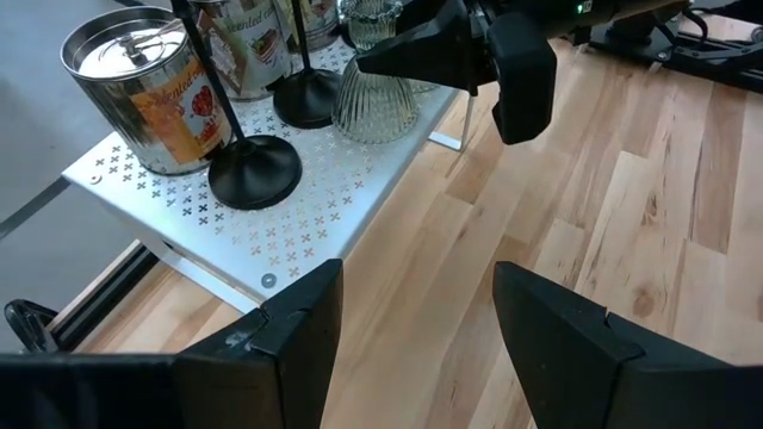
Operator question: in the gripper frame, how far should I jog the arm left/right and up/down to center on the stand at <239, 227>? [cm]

11.3 centimetres to the left, then 4.3 centimetres down

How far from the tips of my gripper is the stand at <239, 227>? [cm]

roughly 19.7 centimetres

